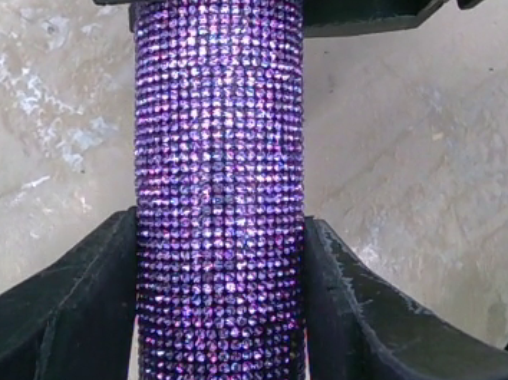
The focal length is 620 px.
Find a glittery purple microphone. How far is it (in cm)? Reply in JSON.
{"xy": [220, 40], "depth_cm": 13.6}
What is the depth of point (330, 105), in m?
0.325
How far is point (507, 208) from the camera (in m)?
0.343
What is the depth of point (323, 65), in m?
0.328
